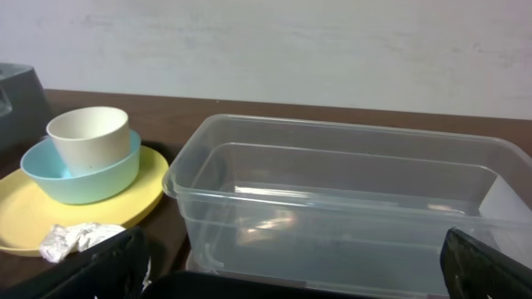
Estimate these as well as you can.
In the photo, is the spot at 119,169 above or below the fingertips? above
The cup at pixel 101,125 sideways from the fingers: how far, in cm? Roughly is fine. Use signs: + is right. -22
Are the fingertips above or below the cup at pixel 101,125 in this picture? below
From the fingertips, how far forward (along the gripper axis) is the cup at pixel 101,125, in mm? 246
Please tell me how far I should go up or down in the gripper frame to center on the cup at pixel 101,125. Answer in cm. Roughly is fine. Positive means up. -5
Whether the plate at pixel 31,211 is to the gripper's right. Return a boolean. false
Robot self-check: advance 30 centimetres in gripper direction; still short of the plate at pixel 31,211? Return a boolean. false
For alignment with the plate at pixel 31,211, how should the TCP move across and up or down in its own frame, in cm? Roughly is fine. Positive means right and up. (-28, -12)
